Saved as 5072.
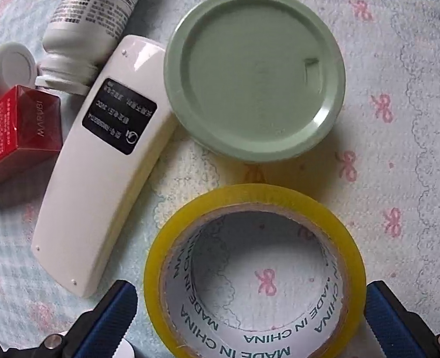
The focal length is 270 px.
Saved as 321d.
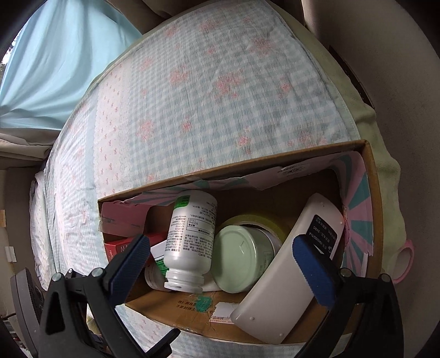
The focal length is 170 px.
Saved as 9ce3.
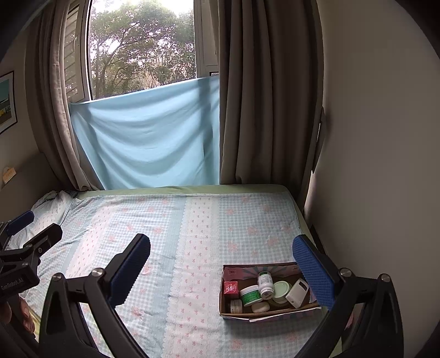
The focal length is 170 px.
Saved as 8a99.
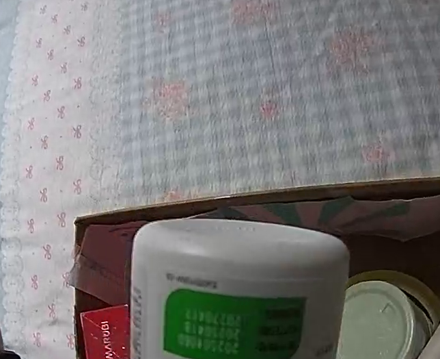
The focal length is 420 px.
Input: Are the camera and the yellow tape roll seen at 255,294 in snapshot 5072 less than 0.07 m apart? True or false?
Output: False
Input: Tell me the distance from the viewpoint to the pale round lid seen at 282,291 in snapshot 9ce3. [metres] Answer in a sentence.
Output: The depth is 0.433 m.
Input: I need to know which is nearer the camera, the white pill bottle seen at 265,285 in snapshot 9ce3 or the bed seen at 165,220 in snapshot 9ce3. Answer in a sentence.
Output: The white pill bottle is closer to the camera.
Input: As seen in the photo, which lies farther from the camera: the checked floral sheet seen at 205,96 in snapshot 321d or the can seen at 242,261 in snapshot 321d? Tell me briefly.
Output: The checked floral sheet, by depth.
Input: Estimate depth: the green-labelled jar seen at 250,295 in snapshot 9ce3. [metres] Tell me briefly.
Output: Depth: 0.441 m.
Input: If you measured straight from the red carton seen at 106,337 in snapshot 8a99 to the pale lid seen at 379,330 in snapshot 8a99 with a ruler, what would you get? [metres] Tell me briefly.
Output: approx 0.165 m
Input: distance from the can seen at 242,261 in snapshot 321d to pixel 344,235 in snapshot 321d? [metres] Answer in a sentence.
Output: I'd say 0.125 m.
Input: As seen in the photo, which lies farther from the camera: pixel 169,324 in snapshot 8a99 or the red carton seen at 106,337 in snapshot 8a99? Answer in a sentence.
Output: I'd go with the red carton seen at 106,337 in snapshot 8a99.
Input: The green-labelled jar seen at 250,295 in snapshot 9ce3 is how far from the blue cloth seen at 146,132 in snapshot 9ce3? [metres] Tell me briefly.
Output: Close to 1.108 m.
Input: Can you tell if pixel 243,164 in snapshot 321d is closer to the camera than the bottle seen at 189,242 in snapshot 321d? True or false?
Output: True
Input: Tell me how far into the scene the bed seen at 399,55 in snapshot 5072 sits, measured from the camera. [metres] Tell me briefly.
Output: Depth: 0.112 m.
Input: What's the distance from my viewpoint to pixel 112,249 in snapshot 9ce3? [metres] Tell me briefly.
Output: Close to 0.654 m.
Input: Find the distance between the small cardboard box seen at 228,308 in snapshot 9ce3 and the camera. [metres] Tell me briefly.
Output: Around 0.429 m.
